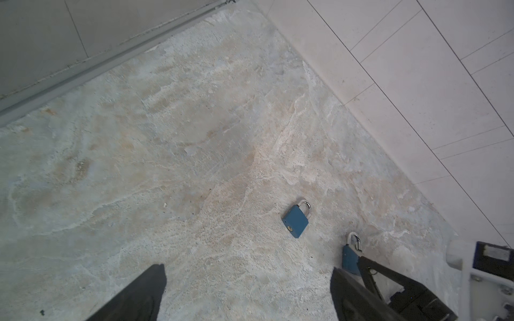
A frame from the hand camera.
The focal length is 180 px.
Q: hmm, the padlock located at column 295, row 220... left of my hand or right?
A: right
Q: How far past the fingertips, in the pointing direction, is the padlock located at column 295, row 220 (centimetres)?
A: 16.6 cm
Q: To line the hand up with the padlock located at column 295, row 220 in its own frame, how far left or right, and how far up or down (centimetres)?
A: 8.0 cm to the right; 11.1 cm down
